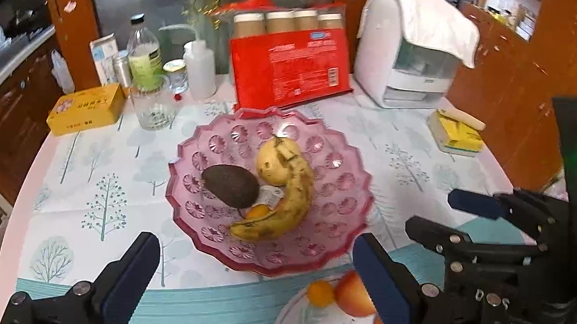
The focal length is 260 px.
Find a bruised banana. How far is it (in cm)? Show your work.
Pixel: (292, 207)
Edge pixels: (249, 241), (312, 171)
Size in pixels = sqrt((312 - 249)^2 + (241 - 171)^2) = 94 px
Actual size: about 11.8 cm
Depth = focal length * actual size / size in pixels = 260 * 11.8 / 94 = 32.6 cm
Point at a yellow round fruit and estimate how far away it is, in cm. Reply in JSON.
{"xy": [320, 292], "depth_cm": 26.7}
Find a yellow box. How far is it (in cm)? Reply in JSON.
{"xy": [91, 108], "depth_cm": 45.9}
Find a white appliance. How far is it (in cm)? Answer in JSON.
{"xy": [415, 42], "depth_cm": 38.2}
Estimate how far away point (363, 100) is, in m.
0.575
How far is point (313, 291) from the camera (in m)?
0.271
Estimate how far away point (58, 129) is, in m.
0.460
